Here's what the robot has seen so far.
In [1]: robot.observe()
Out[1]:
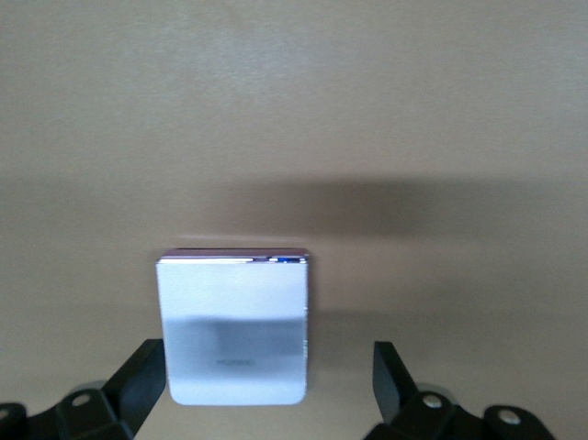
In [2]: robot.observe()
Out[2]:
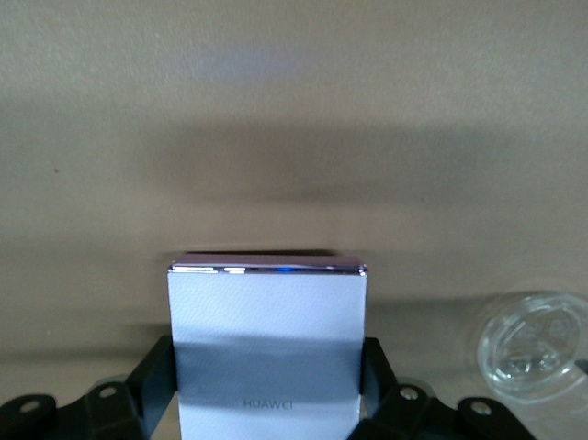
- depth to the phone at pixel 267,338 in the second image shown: 0.132 m.
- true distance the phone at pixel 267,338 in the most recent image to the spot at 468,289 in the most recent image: 0.097 m.
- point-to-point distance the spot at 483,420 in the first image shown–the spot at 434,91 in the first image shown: 0.135 m.
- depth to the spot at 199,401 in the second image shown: 0.138 m.
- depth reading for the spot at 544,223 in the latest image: 0.158 m.
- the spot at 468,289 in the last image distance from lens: 0.164 m.
